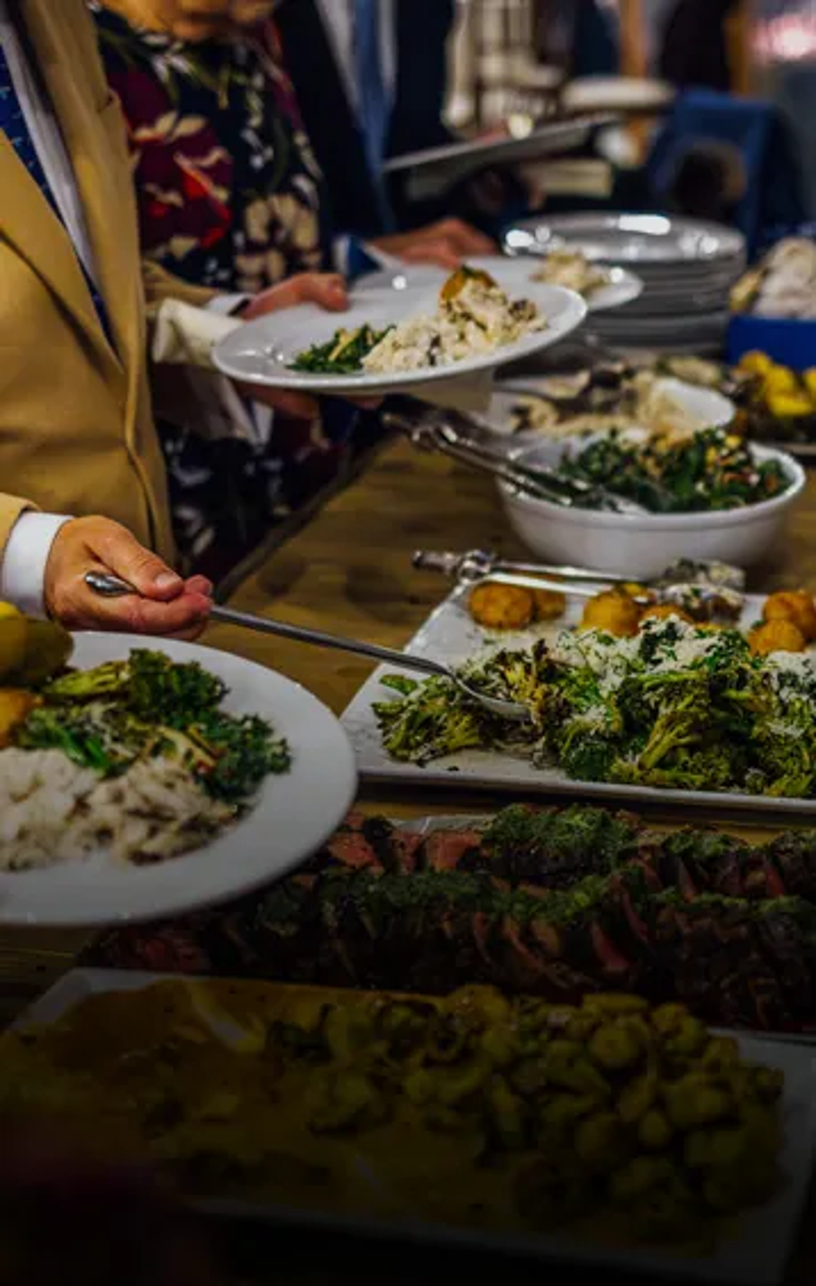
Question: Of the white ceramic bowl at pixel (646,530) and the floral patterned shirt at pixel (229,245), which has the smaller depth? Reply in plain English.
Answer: The white ceramic bowl is closer to the camera.

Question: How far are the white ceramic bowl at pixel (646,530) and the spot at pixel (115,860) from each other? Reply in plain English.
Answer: About 0.72 m apart.

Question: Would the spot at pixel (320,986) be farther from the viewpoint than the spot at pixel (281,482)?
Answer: No.

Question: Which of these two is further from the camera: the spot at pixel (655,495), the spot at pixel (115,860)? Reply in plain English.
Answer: The spot at pixel (655,495).

